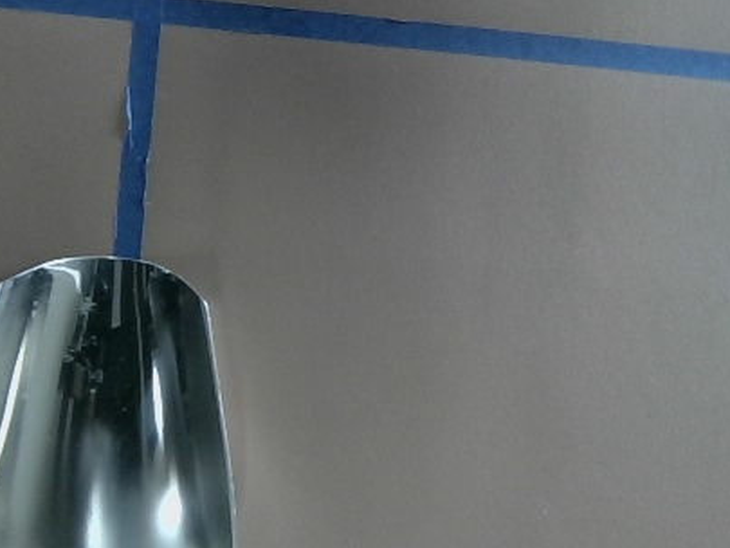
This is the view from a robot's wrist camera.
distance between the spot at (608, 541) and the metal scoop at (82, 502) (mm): 193
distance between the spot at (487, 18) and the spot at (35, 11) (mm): 163
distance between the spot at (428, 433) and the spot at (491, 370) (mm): 33
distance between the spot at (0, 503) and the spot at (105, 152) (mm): 125
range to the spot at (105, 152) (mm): 293
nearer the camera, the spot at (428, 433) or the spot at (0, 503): spot at (0, 503)
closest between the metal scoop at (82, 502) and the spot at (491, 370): metal scoop at (82, 502)
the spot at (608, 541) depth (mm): 317
